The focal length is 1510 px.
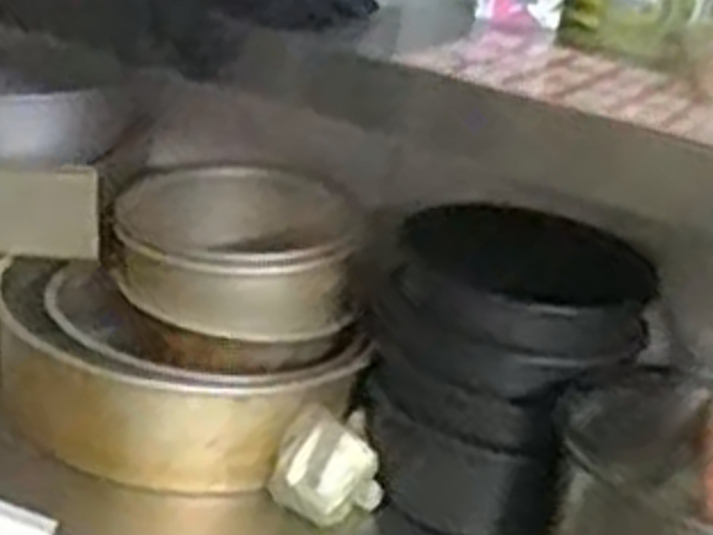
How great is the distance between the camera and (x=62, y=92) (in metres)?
1.012

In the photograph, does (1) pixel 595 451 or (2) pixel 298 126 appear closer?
(1) pixel 595 451

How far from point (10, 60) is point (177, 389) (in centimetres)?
31.1

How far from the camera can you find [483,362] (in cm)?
92.0

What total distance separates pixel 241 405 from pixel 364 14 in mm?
256

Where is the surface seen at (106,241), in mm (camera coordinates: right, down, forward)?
(-163, -17, 975)

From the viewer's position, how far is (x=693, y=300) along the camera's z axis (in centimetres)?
89.9

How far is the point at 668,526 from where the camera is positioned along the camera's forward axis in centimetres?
81.8

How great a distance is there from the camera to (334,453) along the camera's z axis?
89.5 centimetres

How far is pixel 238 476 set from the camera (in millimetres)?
930

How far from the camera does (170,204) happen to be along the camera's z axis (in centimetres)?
106.3

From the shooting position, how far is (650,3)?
0.818 metres

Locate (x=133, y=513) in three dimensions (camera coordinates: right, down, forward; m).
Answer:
(-0.140, 0.155, 0.945)

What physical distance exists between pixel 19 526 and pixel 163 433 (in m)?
0.155

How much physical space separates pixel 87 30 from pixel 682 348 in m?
0.395

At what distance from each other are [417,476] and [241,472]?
0.113m

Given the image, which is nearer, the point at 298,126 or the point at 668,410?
the point at 668,410

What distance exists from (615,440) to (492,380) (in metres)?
0.080

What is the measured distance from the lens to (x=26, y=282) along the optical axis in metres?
1.041

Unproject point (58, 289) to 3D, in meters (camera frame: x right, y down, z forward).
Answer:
(-0.206, 0.015, 1.031)
